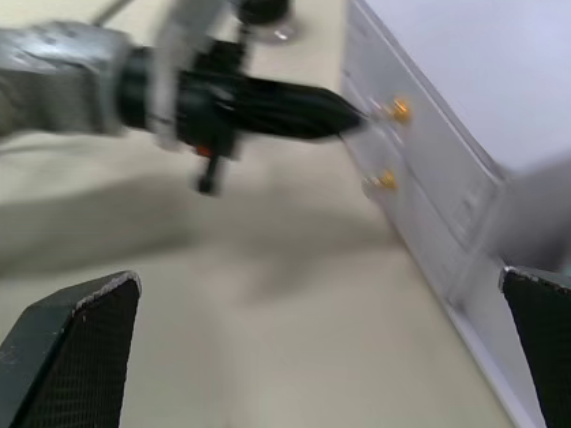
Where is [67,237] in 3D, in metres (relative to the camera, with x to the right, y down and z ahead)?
(-0.145, 0.016, 0.351)

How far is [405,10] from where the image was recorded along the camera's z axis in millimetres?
294

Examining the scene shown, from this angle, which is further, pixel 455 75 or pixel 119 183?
pixel 119 183

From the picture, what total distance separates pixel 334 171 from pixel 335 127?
8.2 cm

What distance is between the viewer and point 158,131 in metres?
0.29

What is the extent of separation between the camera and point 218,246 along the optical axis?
1.125ft

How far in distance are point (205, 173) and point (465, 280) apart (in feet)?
0.49

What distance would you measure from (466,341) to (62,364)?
0.27 metres

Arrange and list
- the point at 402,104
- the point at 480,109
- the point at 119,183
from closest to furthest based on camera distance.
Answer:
1. the point at 480,109
2. the point at 402,104
3. the point at 119,183

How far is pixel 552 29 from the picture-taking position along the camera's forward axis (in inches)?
11.13

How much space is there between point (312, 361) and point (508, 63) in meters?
0.18

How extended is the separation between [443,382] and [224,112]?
0.617 feet

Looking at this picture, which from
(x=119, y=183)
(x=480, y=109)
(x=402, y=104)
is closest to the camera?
(x=480, y=109)

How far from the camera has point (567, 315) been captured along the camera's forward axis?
0.08 metres

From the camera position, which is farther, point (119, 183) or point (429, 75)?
point (119, 183)

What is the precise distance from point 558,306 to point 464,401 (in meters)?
0.22

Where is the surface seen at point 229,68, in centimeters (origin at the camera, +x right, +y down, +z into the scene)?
(-3.1, -8.0, 29.8)

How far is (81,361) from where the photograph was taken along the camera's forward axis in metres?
0.07

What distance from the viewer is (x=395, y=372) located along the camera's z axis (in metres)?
0.29

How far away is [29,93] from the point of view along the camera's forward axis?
0.29 metres

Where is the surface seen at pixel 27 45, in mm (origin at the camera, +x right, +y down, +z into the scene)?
(-138, -90, 285)

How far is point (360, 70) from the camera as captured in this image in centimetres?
32.6
